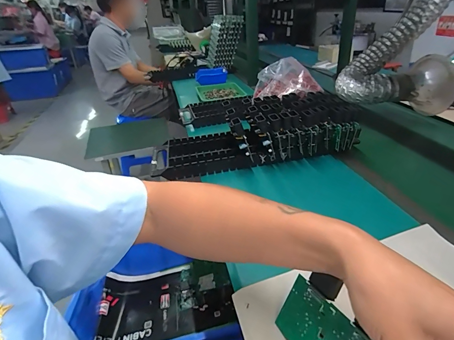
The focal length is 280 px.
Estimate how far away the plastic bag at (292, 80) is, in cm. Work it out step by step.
Endpoints: (253, 97), (322, 88)
Real size ≈ 22.6 cm
Size in pixels = √((322 - 253)² + (97 - 88)²) = 70 px
Distance = focal length · real size / size in pixels = 280 · 22.6 / 70 = 90.4 cm
